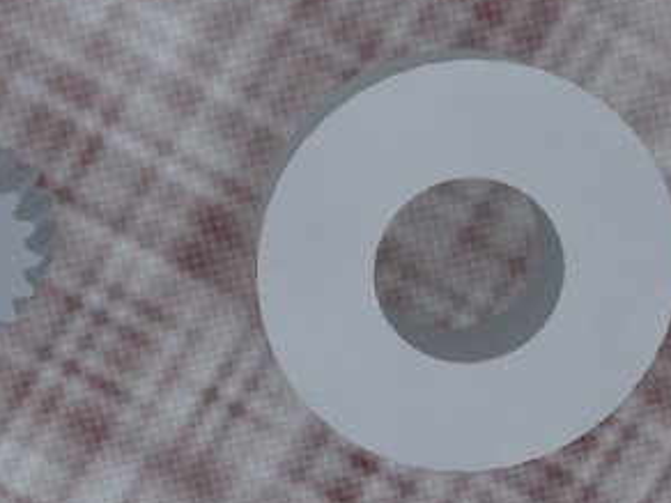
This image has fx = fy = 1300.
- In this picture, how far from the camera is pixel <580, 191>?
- 0.216 metres
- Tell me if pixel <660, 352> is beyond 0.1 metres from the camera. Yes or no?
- Yes
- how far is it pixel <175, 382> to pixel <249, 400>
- 0.014 metres
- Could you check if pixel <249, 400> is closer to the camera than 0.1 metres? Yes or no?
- No
